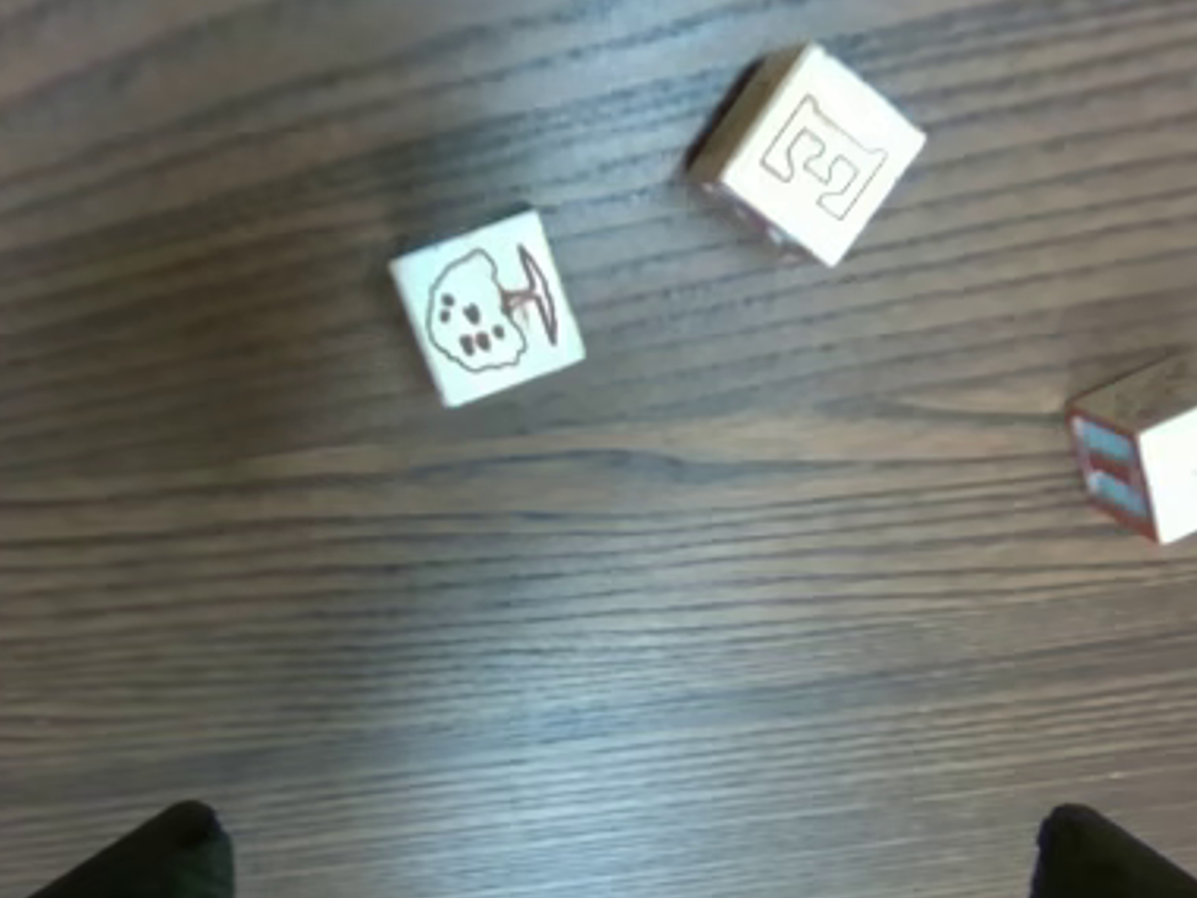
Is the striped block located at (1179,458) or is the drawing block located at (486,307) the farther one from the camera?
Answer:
The striped block.
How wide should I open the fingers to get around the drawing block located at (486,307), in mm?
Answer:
29 millimeters.
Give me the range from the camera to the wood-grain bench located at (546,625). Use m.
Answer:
0.25 meters.
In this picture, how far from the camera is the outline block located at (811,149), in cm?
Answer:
19 centimeters.
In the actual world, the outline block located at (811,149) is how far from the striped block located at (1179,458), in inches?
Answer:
4 inches.
